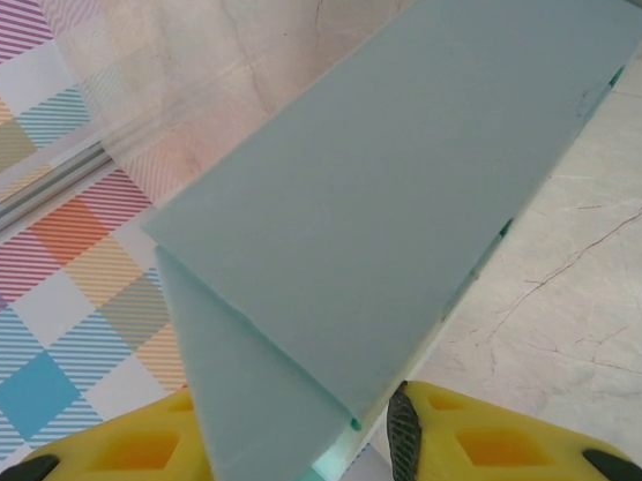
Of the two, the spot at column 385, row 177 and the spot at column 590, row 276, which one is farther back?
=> The spot at column 590, row 276
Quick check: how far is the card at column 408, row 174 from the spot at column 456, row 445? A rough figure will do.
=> 42mm
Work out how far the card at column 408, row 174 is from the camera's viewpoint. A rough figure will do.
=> 76mm
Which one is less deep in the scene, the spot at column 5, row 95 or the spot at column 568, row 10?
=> The spot at column 568, row 10
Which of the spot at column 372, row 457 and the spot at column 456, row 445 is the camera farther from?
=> The spot at column 372, row 457
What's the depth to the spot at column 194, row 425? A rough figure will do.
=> 70mm
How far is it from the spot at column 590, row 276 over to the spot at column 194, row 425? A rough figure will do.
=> 135mm
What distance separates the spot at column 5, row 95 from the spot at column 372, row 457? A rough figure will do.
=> 707mm
